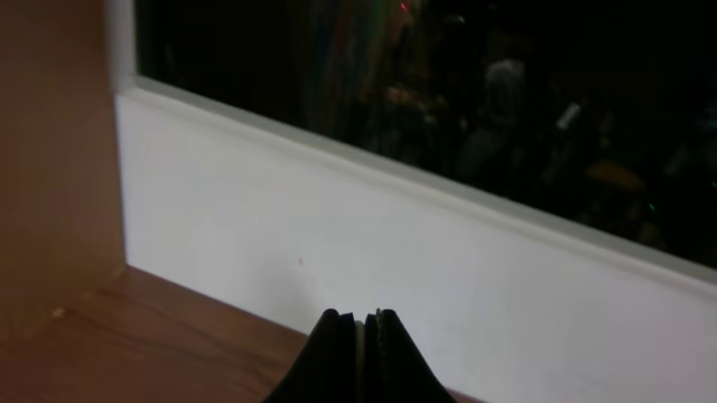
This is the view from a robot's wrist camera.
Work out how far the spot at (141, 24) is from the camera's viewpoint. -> 55.8 cm
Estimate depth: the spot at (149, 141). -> 59.9 cm
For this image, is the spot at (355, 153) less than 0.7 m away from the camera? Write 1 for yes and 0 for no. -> 1
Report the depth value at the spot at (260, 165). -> 57.2 cm
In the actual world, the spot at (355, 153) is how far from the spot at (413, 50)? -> 18.4 cm
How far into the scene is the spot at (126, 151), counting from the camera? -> 61.8 cm
